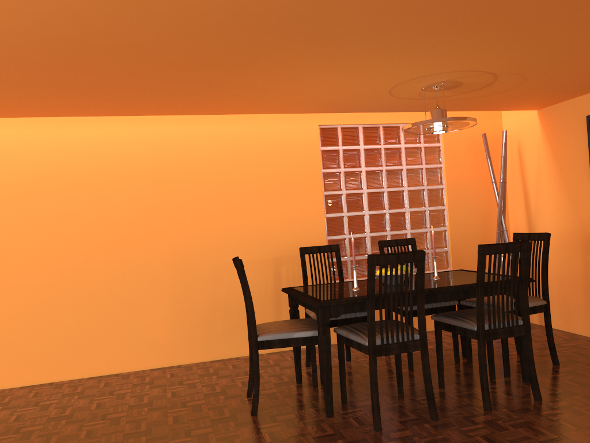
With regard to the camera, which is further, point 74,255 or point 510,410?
point 74,255

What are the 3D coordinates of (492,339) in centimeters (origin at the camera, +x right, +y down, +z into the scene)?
(97, 58, 251)

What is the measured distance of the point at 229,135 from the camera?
382cm

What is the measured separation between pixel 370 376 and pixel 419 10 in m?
1.57

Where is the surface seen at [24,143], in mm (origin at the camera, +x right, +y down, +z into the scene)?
(-1831, -525, 3459)

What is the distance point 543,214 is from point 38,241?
3.75 metres

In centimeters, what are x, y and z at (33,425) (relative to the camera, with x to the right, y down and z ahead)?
(-138, 107, 269)

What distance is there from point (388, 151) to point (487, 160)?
79 cm

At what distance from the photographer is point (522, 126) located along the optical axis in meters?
4.18

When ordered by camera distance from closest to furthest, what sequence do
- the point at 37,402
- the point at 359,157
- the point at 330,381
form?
the point at 330,381, the point at 37,402, the point at 359,157

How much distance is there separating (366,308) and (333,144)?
181 centimetres

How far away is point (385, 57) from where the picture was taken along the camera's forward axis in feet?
7.92

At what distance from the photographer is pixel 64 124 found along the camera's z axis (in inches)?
139

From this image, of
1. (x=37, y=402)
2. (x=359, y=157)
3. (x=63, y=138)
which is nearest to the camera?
(x=37, y=402)

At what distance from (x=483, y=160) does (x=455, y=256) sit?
858 millimetres

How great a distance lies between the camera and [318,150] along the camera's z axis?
399 cm

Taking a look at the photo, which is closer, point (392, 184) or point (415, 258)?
point (415, 258)

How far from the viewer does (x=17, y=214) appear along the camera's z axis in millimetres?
3441

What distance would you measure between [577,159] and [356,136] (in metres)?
1.61

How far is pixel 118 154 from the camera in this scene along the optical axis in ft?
11.9

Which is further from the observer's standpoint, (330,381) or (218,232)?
(218,232)

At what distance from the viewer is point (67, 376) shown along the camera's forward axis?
3500 mm

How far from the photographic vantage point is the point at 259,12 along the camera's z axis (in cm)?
180
